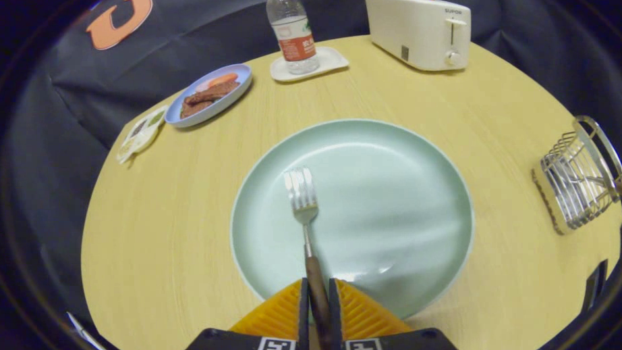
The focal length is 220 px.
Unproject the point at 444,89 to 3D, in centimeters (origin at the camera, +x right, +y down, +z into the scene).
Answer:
(20.6, -16.0, 27.0)

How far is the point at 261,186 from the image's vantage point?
0.203 m

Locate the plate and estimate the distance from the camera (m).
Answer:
[412, 163], 0.192 m

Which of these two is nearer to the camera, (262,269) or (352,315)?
(352,315)

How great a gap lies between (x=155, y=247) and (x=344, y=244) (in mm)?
234

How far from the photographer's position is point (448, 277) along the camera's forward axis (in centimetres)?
11.6

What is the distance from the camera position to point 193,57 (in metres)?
0.517

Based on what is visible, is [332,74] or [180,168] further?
[332,74]

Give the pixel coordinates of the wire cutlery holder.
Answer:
[577,186]

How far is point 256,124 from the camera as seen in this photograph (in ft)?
0.992

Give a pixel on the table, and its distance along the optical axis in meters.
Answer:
(156, 244), 0.210 meters

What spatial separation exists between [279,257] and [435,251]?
12.7cm

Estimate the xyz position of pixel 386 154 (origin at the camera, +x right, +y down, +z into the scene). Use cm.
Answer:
(7.5, -2.4, 20.7)

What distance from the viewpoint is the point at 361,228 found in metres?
0.170

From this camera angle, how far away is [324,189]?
200mm

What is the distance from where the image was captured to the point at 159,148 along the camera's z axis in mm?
349

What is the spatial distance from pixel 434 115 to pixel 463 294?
9.38 inches

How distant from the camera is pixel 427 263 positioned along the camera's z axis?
135mm

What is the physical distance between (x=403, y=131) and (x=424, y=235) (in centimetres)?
11.4

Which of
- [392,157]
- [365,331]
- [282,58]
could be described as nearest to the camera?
[365,331]
